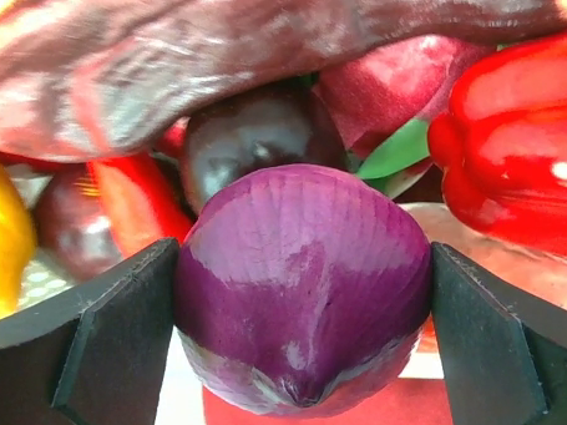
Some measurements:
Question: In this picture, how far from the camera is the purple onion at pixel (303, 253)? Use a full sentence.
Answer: From where the picture was taken, the purple onion at pixel (303, 253) is about 11 cm away.

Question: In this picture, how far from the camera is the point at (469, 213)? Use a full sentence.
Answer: From where the picture was taken, the point at (469, 213) is about 15 cm away.

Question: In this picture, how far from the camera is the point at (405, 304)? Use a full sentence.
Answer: From where the picture was taken, the point at (405, 304) is about 10 cm away.

